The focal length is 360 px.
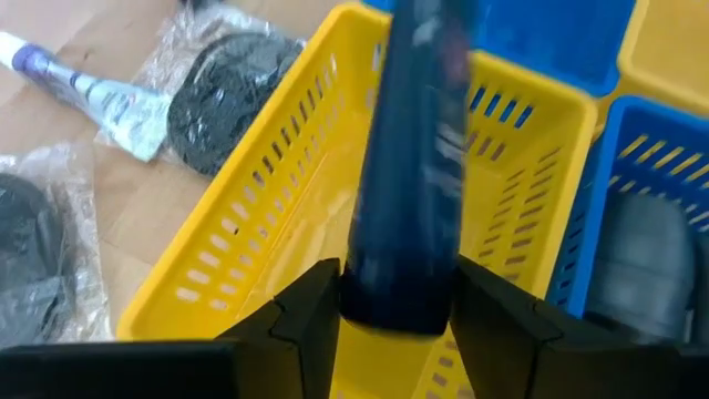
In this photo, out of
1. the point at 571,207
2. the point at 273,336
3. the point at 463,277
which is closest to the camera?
the point at 273,336

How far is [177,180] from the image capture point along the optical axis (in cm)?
18.2

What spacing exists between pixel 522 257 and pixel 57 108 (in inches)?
9.60

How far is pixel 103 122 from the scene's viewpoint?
0.588 ft

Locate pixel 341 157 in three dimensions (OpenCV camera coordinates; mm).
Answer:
(-8, -23, 186)

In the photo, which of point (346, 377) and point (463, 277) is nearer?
point (463, 277)

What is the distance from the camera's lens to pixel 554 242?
0.115m

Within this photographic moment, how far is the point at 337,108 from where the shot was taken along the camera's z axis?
0.177 meters

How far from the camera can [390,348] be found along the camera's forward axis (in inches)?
6.10

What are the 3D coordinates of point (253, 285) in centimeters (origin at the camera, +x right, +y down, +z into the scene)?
(-4.7, 3.7, 16.2)

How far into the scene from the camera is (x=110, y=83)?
181mm

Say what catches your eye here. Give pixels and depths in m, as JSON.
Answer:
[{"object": "dark blue bottle", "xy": [404, 187], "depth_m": 0.080}, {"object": "white tube", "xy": [78, 89], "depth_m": 0.175}]

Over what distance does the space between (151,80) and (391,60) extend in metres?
0.169

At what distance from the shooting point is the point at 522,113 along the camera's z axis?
150mm

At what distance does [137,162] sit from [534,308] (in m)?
0.192

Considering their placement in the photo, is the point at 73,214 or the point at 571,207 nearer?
the point at 571,207

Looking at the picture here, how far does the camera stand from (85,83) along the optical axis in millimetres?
175

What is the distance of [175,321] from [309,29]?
178mm
